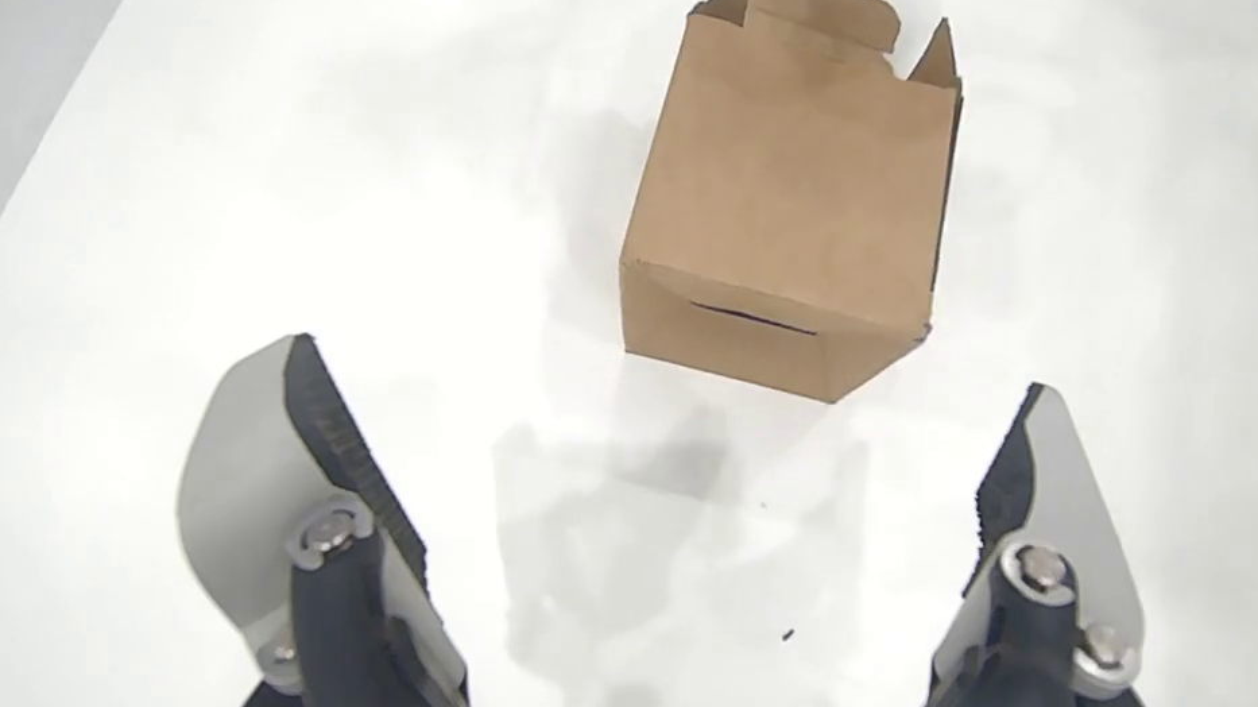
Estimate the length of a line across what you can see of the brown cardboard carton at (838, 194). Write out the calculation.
True size: about 8.0 cm
Opposite edges: (651, 147), (941, 220)
Apparent size = sqrt((941 - 651)^2 + (220 - 147)^2) = 299 px
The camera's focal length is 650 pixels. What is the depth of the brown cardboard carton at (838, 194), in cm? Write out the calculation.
Distance = focal length * true size / apparent size = 650 * 8.0 / 299 = 17.4 cm
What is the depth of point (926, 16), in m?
0.294
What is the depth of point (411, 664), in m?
0.075
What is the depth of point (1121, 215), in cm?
27.9
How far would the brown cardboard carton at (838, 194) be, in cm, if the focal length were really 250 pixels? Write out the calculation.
Distance = focal length * true size / apparent size = 250 * 8.0 / 299 = 6.7 cm
